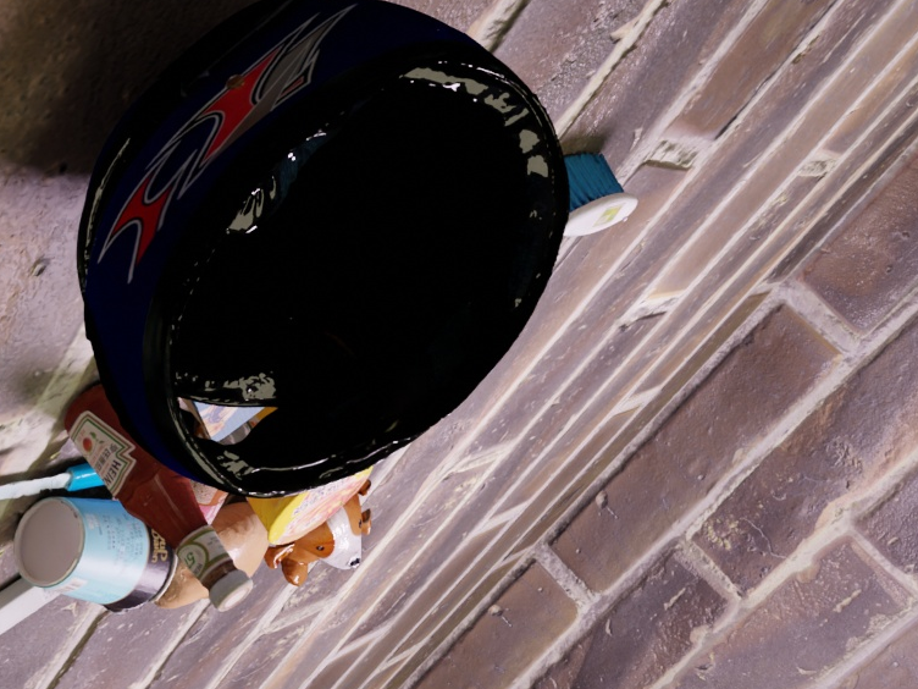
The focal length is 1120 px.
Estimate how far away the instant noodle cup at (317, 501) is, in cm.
116.6
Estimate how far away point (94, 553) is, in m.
0.951
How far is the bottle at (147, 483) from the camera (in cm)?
87.6
